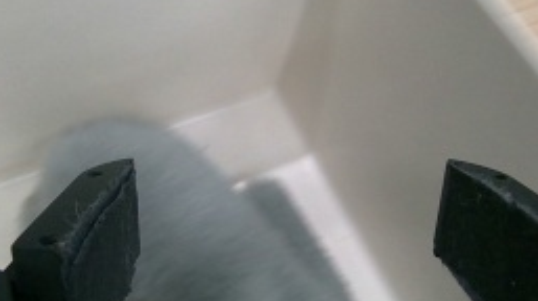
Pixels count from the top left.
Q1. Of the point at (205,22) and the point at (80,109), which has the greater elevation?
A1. The point at (205,22)

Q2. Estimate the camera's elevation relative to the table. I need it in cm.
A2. 22.9 cm

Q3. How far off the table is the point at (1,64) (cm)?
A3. 6.9 cm

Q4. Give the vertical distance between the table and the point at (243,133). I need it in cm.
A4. 0.0 cm

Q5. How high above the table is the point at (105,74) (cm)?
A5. 4.8 cm

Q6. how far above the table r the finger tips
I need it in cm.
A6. 12.7 cm

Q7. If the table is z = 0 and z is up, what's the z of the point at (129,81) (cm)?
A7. 4.0 cm

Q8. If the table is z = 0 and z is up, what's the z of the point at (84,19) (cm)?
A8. 8.1 cm

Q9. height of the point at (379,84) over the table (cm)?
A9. 6.7 cm

